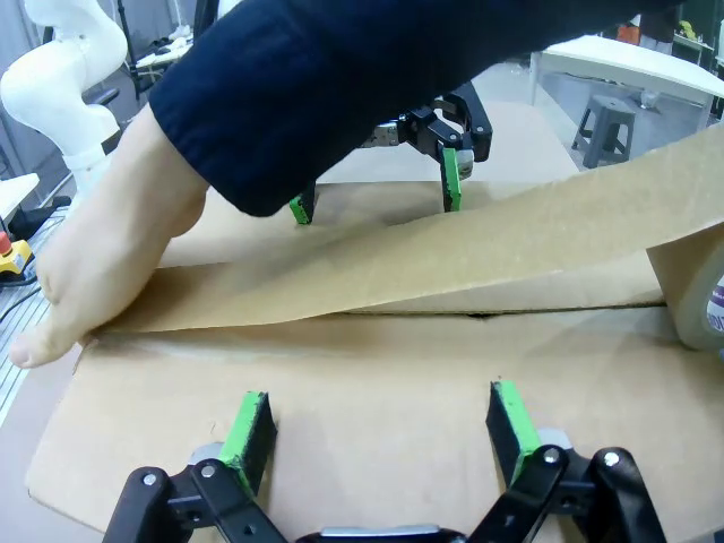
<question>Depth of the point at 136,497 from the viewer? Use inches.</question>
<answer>3.2 in</answer>
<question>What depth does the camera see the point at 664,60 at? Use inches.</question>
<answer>48.1 in</answer>
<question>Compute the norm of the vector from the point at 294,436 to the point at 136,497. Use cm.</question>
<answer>6.9 cm</answer>
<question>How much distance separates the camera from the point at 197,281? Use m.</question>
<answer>0.236 m</answer>
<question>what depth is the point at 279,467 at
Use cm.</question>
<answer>13.3 cm</answer>
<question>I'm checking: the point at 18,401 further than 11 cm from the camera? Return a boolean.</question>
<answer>true</answer>
